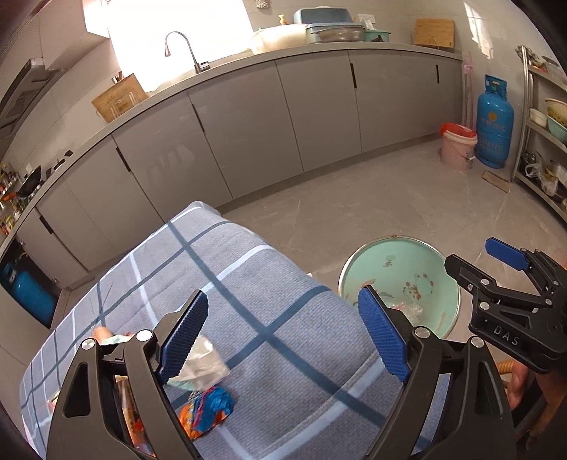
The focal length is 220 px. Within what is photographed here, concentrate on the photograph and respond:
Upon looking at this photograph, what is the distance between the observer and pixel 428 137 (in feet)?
4.266

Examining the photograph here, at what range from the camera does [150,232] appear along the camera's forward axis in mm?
1134

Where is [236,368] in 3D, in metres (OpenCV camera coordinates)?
(-0.044, 0.137, 0.185)

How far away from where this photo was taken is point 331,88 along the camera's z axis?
0.930 meters

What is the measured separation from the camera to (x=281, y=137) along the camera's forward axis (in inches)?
41.00

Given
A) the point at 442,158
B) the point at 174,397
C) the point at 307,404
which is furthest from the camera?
the point at 442,158

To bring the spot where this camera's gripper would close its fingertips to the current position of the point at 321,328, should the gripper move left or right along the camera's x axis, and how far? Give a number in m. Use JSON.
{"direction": "right", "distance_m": 0.040}

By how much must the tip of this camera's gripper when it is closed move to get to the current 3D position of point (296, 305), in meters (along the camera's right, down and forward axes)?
(0.017, 0.042, 0.090)

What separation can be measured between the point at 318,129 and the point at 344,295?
0.984 m

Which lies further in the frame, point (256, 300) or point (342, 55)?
point (342, 55)

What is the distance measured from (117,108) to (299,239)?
4.625ft

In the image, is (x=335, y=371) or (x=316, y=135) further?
(x=316, y=135)

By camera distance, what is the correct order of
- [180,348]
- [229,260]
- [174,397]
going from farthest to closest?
[229,260]
[174,397]
[180,348]

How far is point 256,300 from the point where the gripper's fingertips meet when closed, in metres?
0.119

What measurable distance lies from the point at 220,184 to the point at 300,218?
0.454 metres

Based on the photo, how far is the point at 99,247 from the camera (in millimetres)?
1050

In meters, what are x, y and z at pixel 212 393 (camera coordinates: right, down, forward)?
(-0.060, 0.143, 0.148)

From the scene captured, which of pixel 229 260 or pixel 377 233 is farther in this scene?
pixel 377 233

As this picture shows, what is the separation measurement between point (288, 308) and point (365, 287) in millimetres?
131

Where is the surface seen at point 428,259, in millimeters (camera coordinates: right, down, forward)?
(281, 52, 347)

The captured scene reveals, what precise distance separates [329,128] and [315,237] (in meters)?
0.609

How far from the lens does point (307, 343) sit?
0.188m

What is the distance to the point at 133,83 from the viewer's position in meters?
0.893

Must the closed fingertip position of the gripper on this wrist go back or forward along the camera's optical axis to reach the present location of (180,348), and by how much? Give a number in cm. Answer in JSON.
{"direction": "back", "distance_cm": 5.5}

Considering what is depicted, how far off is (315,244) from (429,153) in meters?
1.130

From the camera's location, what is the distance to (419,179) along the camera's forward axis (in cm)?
105.9

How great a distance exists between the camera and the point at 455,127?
3.091 feet
